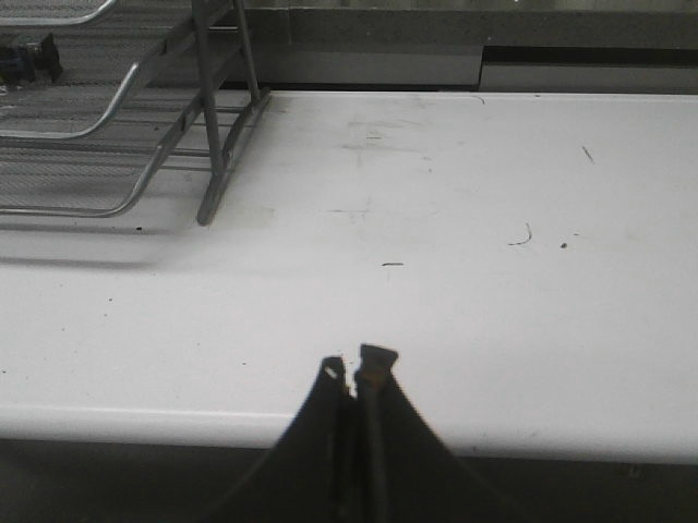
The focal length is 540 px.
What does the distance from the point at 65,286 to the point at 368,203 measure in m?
0.234

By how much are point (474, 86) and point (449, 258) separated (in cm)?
34.5

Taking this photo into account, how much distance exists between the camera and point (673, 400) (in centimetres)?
28.8

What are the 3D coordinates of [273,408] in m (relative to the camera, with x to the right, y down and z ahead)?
(-0.038, 0.084, 0.285)

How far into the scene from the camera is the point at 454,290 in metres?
0.360

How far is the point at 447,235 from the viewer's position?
1.353ft

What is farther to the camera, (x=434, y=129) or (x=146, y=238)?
(x=434, y=129)

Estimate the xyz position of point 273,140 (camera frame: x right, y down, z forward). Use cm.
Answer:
(-7.5, -11.2, 55.4)

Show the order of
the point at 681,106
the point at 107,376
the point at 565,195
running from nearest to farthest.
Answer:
the point at 107,376 < the point at 565,195 < the point at 681,106

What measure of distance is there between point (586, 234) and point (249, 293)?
0.257 m

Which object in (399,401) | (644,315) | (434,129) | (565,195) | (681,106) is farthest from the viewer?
(681,106)

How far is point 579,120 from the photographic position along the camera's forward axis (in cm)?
58.5

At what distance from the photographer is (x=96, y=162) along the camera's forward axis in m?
0.491

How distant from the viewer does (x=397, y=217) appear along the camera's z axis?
0.435m

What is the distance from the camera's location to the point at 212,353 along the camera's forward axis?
0.316m

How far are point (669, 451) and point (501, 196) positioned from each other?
0.792 feet

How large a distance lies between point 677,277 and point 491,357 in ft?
0.527

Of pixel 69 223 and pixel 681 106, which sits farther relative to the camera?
pixel 681 106

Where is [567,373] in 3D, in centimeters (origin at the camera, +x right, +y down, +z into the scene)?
(12.4, 6.9, 30.2)

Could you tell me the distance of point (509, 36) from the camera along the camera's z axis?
60.8 centimetres

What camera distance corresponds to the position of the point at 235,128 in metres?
0.522

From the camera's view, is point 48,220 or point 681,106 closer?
point 48,220

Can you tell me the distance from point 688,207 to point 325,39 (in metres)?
0.410
